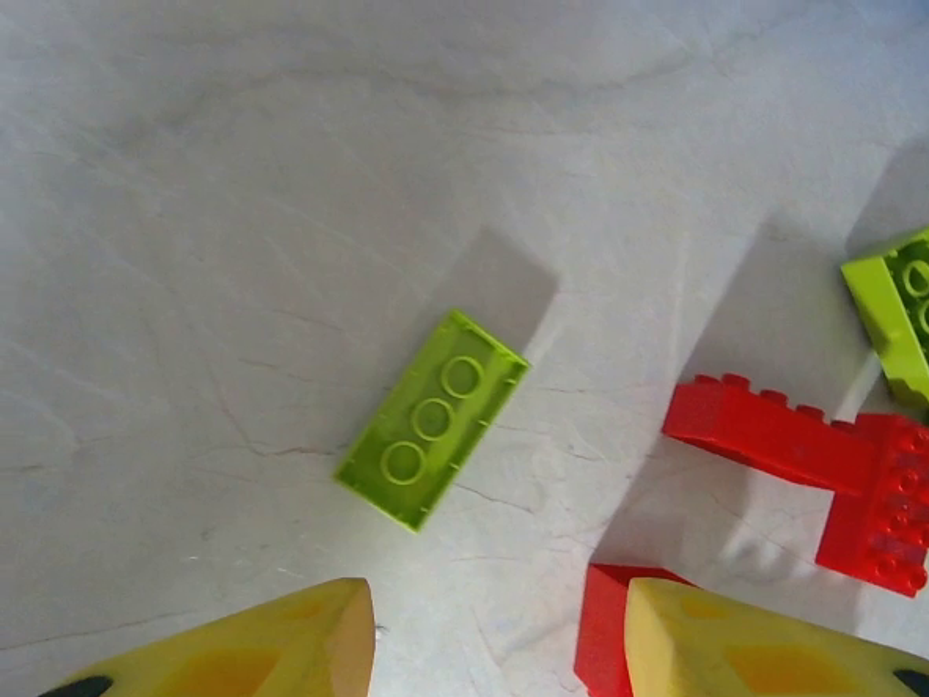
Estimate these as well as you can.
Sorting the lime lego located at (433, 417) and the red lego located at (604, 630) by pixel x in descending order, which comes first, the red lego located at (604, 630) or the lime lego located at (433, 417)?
the red lego
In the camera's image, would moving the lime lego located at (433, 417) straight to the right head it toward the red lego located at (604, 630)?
yes
